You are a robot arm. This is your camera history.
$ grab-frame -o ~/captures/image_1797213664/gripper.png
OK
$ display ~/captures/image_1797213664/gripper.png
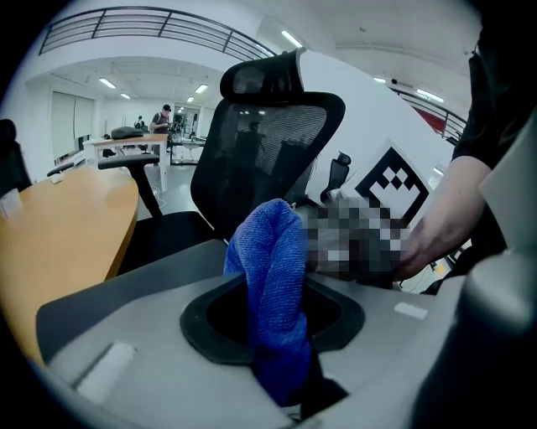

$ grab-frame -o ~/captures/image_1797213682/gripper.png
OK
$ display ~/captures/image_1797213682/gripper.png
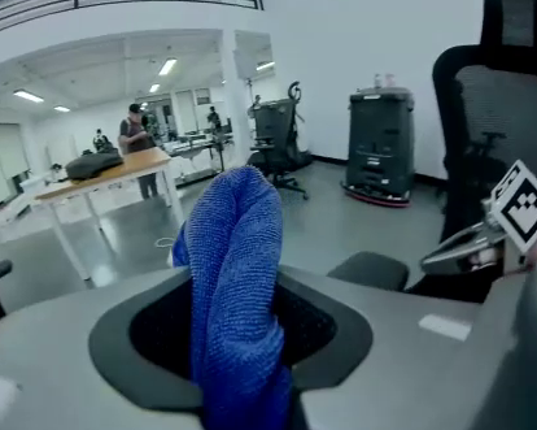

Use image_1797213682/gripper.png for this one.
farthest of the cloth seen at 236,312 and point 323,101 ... Point 323,101
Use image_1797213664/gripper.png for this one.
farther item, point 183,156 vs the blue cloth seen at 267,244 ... Point 183,156
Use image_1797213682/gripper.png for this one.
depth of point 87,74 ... 216.9 cm
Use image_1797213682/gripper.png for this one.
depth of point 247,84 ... 243.1 cm
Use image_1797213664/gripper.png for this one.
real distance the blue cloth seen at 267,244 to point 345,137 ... 250.8 cm
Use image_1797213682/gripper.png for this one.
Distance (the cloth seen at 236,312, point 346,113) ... 297.8 cm
